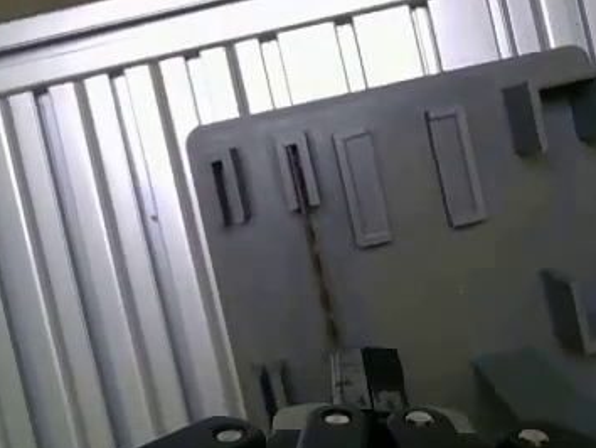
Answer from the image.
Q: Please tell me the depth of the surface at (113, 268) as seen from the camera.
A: The depth at the surface at (113, 268) is 342 mm.
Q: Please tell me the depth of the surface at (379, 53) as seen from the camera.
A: The depth at the surface at (379, 53) is 330 mm.
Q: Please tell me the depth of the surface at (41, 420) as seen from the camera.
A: The depth at the surface at (41, 420) is 350 mm.
